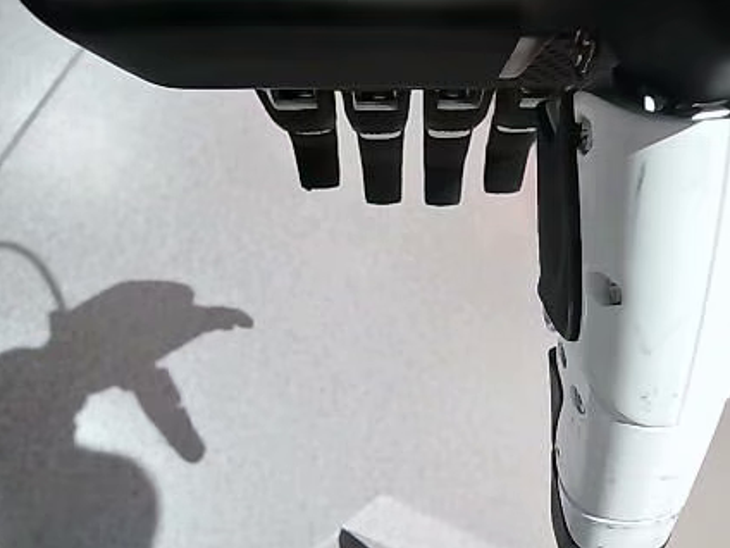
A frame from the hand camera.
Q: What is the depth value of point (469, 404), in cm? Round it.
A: 67 cm.
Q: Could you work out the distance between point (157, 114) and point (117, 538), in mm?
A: Close to 380 mm.
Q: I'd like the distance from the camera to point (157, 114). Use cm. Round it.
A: It's roughly 58 cm from the lens.
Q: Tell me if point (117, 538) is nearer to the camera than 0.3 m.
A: no
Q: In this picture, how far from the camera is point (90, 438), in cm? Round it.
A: The camera is 48 cm from point (90, 438).
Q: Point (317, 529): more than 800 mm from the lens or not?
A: no
